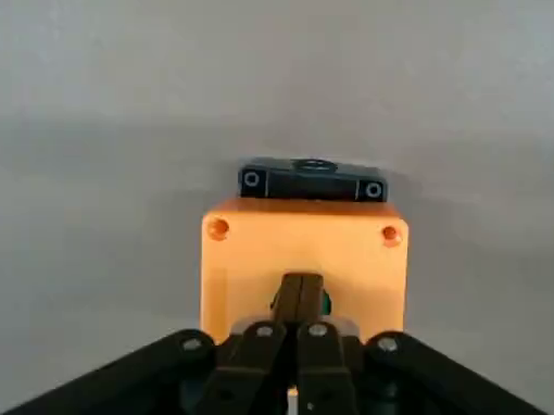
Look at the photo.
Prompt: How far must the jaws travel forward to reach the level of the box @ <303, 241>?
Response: Around 0.3 inches.

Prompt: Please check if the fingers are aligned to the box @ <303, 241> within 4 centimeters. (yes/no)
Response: Yes.

